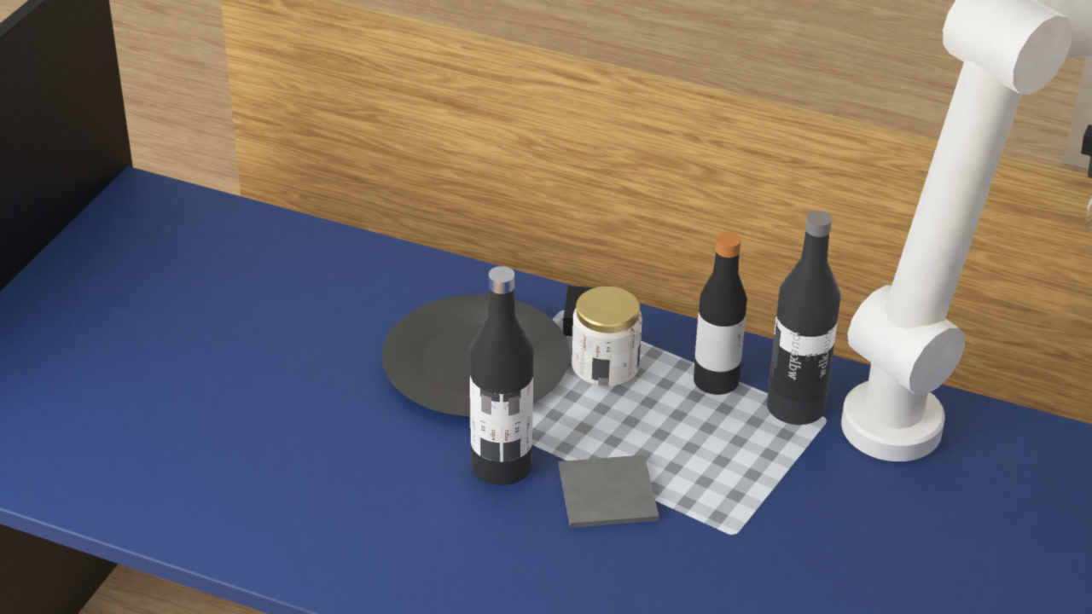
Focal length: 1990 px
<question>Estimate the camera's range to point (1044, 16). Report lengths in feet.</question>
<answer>7.1 feet</answer>
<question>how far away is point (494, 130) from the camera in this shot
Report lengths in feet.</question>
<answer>10.1 feet</answer>
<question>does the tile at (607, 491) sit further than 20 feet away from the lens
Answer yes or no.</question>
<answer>no</answer>
